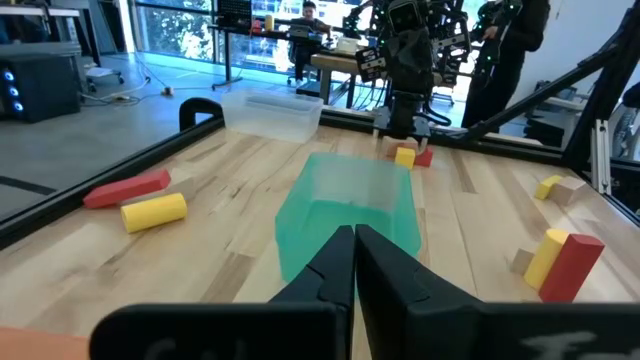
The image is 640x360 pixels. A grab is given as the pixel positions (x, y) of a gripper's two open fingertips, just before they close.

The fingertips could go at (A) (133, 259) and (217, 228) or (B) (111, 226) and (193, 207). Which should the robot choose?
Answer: B

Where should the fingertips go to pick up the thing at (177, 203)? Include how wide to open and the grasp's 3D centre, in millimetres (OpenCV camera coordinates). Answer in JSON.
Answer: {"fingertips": [[113, 231], [193, 208]], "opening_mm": 84, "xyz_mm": [-185, 40, 357]}

